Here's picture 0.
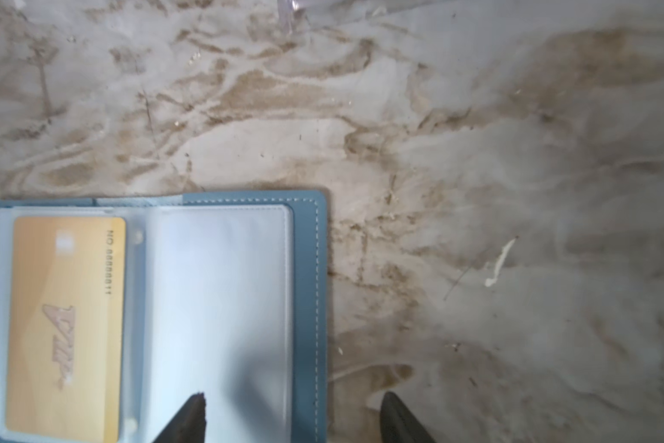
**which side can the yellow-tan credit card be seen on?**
left

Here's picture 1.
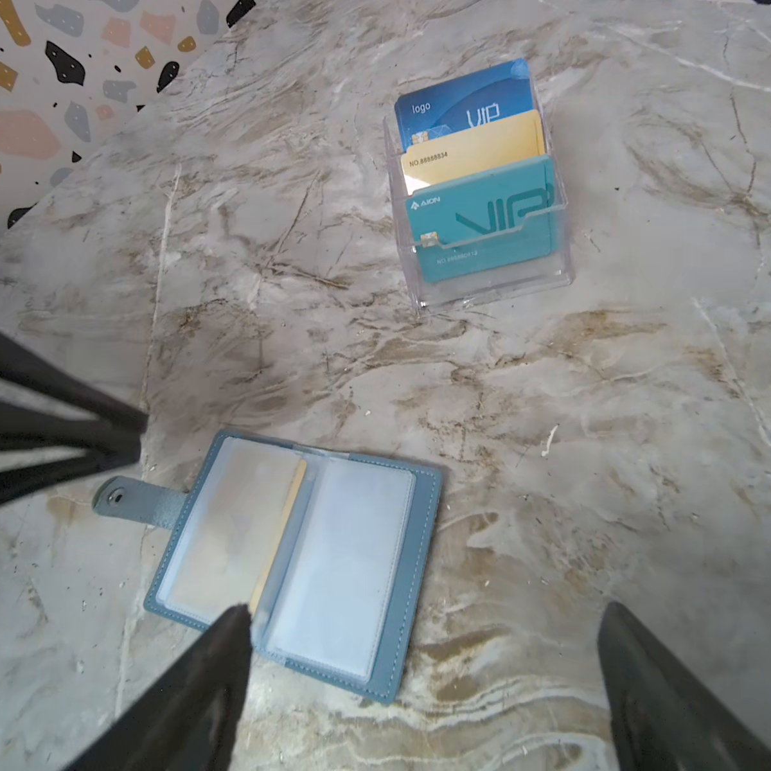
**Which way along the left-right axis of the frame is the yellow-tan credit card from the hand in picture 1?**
right

